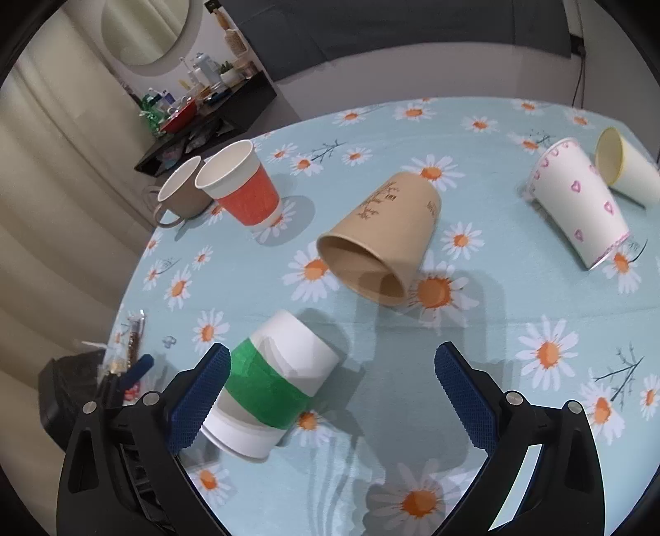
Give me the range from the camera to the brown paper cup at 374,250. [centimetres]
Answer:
13.7
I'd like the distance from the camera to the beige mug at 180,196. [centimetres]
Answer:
32.4
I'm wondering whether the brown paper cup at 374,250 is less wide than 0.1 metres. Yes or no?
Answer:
Yes.
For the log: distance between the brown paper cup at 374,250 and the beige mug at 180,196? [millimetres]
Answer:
330
